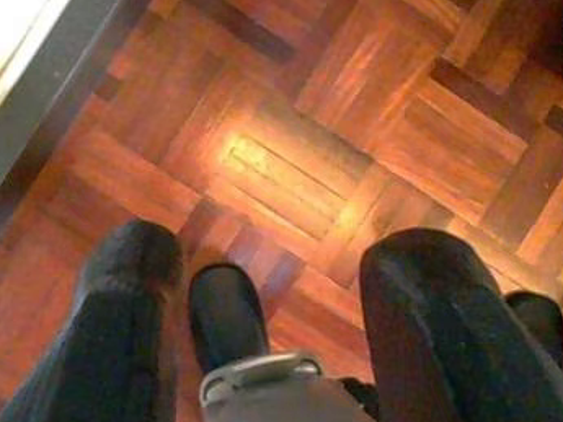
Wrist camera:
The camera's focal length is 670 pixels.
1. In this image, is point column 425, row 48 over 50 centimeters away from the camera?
Yes.
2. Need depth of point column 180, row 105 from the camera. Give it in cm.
Approx. 62.9 centimeters.
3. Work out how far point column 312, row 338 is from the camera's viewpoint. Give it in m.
Approx. 0.642 meters.
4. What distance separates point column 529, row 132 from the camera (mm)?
Approx. 673 millimeters.
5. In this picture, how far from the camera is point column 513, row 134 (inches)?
Approx. 26.4 inches.
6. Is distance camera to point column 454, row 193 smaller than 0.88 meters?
Yes.
